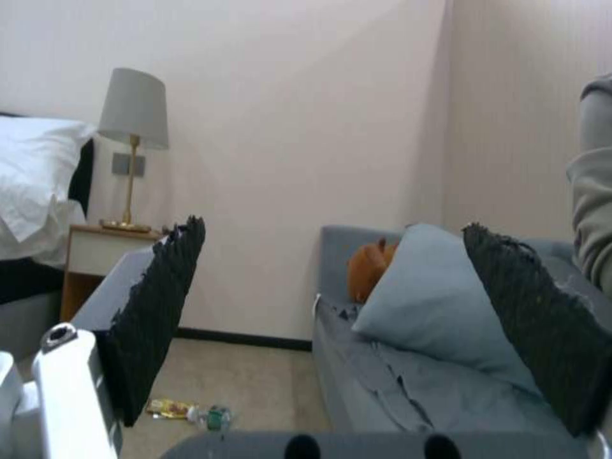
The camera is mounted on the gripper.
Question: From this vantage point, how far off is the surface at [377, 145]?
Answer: In camera coordinates, the surface at [377, 145] has a depth of 1.94 meters.

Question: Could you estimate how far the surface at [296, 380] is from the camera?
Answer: The image puts the surface at [296, 380] at a depth of 1.47 meters.

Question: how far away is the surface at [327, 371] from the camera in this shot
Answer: The estimated depth of the surface at [327, 371] from the camera is 1.03 meters.

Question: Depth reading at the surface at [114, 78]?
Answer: In this image, the depth of the surface at [114, 78] is roughly 1.48 meters.

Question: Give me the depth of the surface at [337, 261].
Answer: From the viewpoint of this photo, the surface at [337, 261] is 1.74 meters away.

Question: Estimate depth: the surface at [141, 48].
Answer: The range from the camera to the surface at [141, 48] is 1.81 meters.

